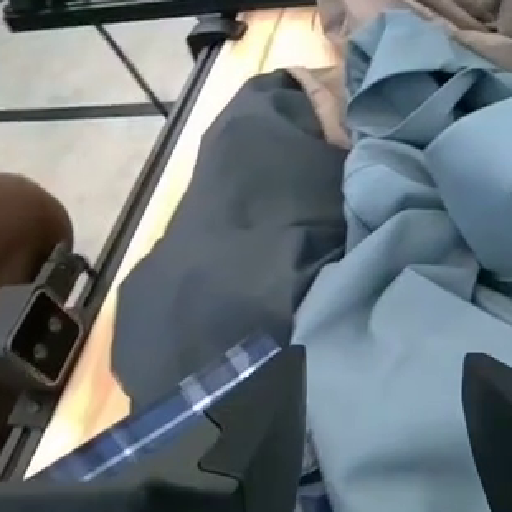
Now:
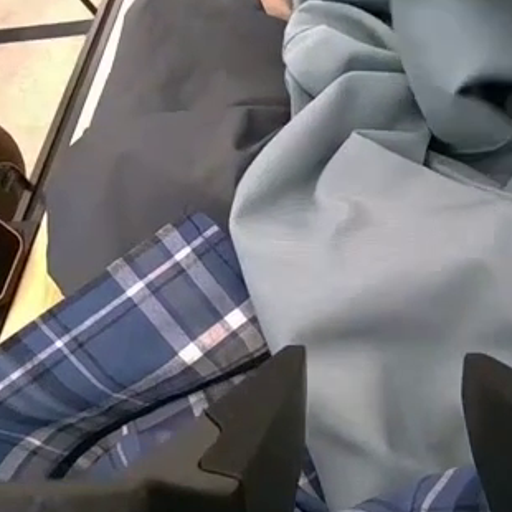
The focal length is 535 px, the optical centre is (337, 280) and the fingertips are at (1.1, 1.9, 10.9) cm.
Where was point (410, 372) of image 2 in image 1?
[455, 510]
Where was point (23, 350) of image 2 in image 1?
[95, 456]
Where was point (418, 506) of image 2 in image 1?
out of view
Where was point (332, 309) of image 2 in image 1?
[384, 442]
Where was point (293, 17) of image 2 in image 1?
[352, 152]
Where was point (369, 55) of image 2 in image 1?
[422, 193]
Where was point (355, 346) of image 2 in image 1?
[404, 479]
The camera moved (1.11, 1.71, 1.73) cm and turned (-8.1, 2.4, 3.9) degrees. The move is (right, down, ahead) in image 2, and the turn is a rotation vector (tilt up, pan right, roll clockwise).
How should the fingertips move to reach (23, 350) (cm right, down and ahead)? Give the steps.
In image 1: (95, 456)
Lens distortion: small
With the camera's turn undone = (95, 456) rotated by (8.1, -2.4, -3.9) degrees = (87, 394)
Shift in x = 87 − 23 = 64 px
Pixels from centre = 87 − 337 = -250 px
Depth = (focal length × move right − pixels from centre × move ahead) / shift = (535 × 1.11 − (-250) × 1.73) / 64 = (593.85 − (-432.5)) / 64 = 1026.35 / 64 = 16.0 cm
Right of the camera = (x − centre x) × depth / focal length = (23 − 337) × 16.0 / 535 = -9.4 cm
Down from the camera = (y − centre y) × depth / focal length = (350 − 280) × 16.0 / 535 = 2.1 cm
From the fingertips = (right, down, depth) − fingertips = (-9.4, 2.1, 16.0) − (1.1, 1.9, 10.9) = (-10.5, 0.2, 5.1) cm
Would the fingertips close on that exact spot? no
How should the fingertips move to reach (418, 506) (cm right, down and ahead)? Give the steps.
In image 1: out of view, so can't triangulate
Depth by eye ≈ 10.5 cm
Right of the camera = (x − centre x) × depth / focal length = (418 − 337) × 10.5 / 535 = 1.6 cm
Down from the camera = (y − centre y) × depth / focal length = (506 − 280) × 10.5 / 535 = 4.4 cm
From the fingertips = (right, down, depth) − fingertips = (1.6, 4.4, 10.5) − (1.1, 1.9, 10.9) = (0.5, 2.5, -0.4) cm
Would the fingertips close on that exact spot? no
